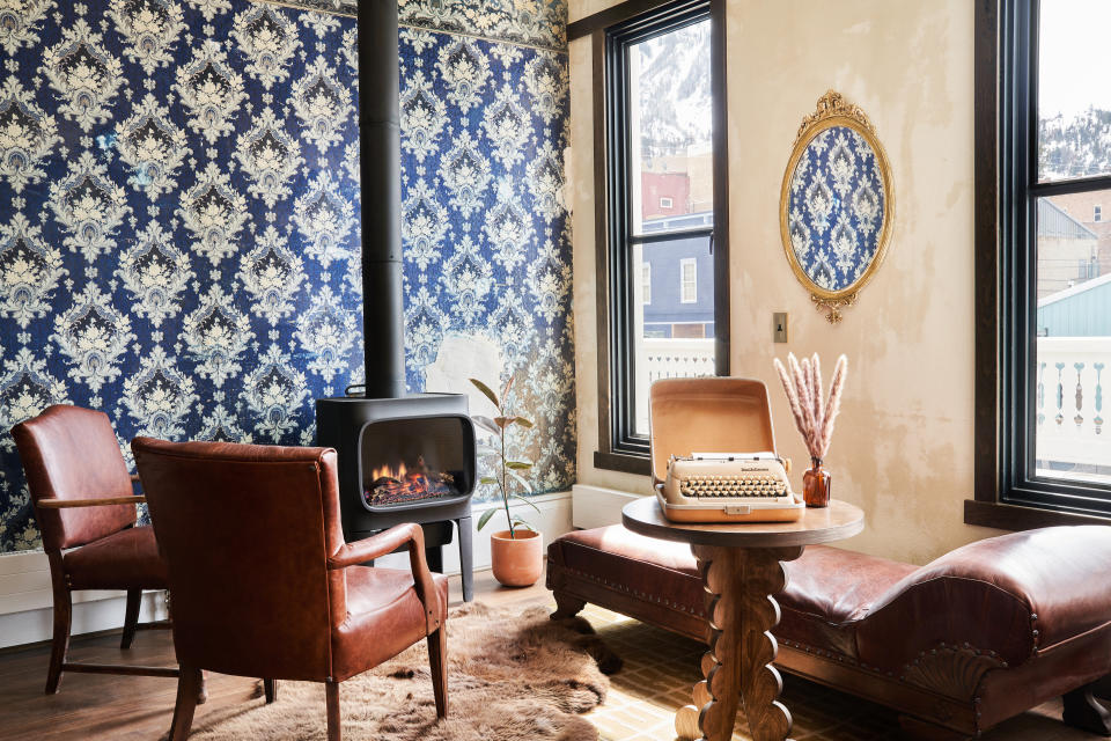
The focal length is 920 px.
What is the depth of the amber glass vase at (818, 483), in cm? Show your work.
Opposite edges: (816, 458), (816, 507)
Physical size ≈ 14.7 cm
Size in pixels = 507 - 458 = 49 px
Depth = focal length · physical size / size in pixels = 920 · 14.7 / 49 = 276.0 cm
